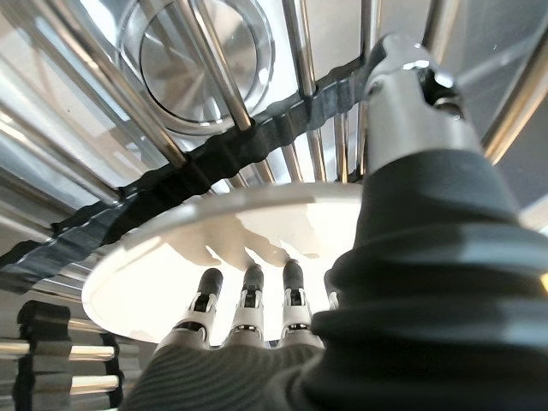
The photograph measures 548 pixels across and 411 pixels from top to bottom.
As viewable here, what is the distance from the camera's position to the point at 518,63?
14.16 inches

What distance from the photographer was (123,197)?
11.8 centimetres

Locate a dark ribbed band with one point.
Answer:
(206, 168)

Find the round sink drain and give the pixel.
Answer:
(185, 61)

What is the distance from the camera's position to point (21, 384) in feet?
0.36

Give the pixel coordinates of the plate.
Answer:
(214, 247)

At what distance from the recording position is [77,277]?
13.6 centimetres

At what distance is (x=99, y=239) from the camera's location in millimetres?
126
